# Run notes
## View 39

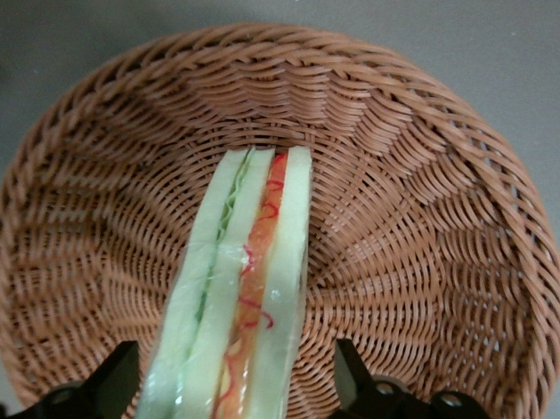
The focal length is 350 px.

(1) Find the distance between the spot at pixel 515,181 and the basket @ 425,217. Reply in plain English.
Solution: Straight-line distance, the spot at pixel 515,181 to the basket @ 425,217: 5.3 centimeters.
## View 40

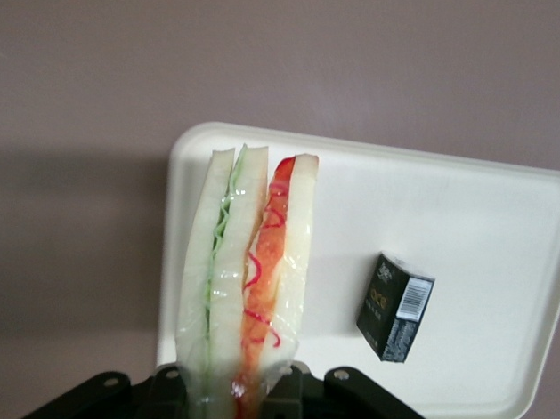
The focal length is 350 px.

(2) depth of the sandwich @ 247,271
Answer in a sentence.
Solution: From the viewpoint of this photo, the sandwich @ 247,271 is 11.4 centimeters away.
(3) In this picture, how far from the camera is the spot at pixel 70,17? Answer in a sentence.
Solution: The distance between the camera and the spot at pixel 70,17 comes out to 24.4 centimeters.
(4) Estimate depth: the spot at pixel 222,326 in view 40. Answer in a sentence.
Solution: The depth at the spot at pixel 222,326 in view 40 is 10.7 centimeters.
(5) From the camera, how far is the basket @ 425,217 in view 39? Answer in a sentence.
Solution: From where the picture was taken, the basket @ 425,217 in view 39 is about 18.9 centimeters away.
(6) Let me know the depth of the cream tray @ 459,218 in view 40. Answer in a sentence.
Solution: The picture puts the cream tray @ 459,218 in view 40 at a depth of 32.2 centimeters.
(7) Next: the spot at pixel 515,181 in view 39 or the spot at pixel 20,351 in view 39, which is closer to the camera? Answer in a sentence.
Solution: For the spot at pixel 515,181 in view 39 versus the spot at pixel 20,351 in view 39, closer to the camera is the spot at pixel 515,181 in view 39.
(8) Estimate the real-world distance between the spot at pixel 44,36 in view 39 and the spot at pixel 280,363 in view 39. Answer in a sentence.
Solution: The Euclidean distance from the spot at pixel 44,36 in view 39 to the spot at pixel 280,363 in view 39 measures 22.8 centimeters.
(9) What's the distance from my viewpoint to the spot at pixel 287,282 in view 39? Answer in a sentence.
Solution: From the lens, the spot at pixel 287,282 in view 39 is about 13.5 centimeters away.
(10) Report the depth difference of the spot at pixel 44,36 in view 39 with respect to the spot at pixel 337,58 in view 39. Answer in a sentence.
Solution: The spot at pixel 44,36 in view 39 is farther from the camera than the spot at pixel 337,58 in view 39 by 6.7 centimeters.
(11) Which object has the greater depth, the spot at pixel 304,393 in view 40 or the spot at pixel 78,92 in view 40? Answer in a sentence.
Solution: Out of the spot at pixel 304,393 in view 40 and the spot at pixel 78,92 in view 40, the one further from the camera is the spot at pixel 78,92 in view 40.
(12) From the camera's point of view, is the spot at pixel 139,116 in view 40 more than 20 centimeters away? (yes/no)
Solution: Yes.
